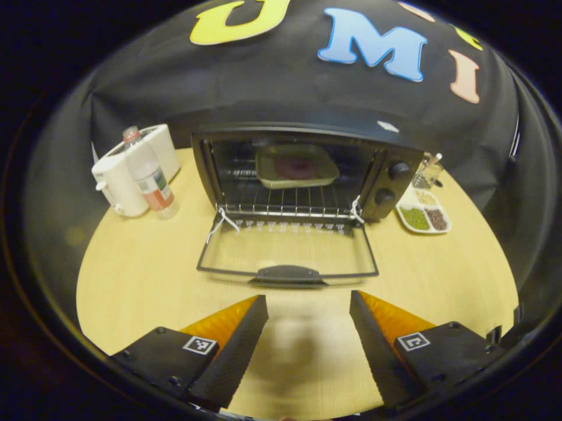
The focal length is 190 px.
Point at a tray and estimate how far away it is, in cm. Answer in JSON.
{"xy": [270, 177], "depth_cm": 34.3}
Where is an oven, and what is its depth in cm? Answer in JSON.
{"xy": [286, 238], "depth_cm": 33.1}
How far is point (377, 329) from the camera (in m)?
0.082
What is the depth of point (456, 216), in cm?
41.7
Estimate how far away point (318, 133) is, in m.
0.214
